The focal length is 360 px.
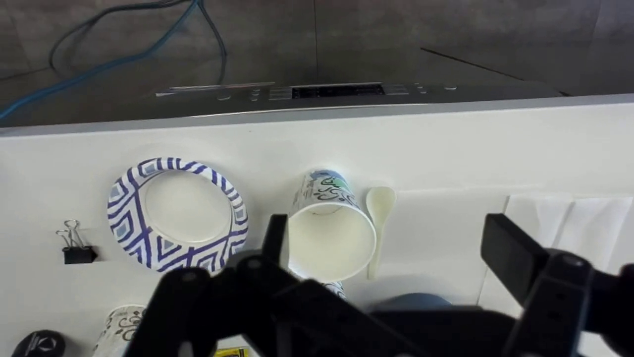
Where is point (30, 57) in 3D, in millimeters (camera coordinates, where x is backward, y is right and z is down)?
(-1180, -938, -400)

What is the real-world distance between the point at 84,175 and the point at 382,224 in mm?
352

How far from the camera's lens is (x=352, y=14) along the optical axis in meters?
1.17

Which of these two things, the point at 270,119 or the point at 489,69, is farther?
the point at 489,69

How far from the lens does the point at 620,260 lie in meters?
0.50

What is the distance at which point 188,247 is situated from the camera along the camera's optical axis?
1.473ft

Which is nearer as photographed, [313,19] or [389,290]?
[389,290]

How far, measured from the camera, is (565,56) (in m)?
1.25

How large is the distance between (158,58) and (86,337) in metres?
0.95

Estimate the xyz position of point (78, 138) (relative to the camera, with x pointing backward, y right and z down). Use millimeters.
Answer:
(-394, -261, -46)

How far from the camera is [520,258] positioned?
5.14 inches

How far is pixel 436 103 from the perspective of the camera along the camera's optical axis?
42.7 centimetres

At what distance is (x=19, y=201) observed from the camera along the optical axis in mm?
421

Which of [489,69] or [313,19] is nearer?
[313,19]

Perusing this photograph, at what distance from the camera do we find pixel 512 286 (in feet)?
0.45

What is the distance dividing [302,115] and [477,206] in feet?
0.80

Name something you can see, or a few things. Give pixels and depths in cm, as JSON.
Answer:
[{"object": "white counter", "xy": [470, 144], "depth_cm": 41.6}, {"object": "patterned dish", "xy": [188, 208], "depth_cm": 43.3}, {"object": "black binder clip", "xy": [79, 254], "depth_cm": 44.4}, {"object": "pale spoon", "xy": [380, 203], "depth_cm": 43.9}]
